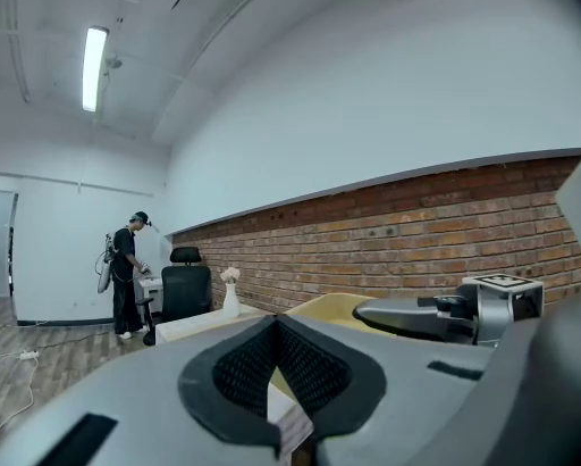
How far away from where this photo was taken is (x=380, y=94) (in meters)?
0.685

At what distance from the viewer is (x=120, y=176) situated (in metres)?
1.970

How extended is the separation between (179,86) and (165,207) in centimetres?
191.9

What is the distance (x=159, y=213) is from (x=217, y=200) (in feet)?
6.457

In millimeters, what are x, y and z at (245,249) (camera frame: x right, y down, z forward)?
(-368, 137, 1375)

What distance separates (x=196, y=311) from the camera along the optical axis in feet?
4.789

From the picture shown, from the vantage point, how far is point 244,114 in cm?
129.9

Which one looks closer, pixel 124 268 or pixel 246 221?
pixel 246 221

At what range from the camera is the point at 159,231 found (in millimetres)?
2476

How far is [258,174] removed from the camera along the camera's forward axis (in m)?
1.137

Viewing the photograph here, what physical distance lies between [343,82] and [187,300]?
2.168 m

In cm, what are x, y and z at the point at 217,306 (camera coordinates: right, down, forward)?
(-73.9, 76.1, 158.4)

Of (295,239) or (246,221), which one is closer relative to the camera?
(295,239)

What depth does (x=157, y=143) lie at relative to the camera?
8.037 feet

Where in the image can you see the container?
(327,307)

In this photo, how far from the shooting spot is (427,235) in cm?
68.7

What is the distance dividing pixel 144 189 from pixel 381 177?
11.025 ft

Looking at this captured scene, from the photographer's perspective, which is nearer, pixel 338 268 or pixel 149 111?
pixel 338 268
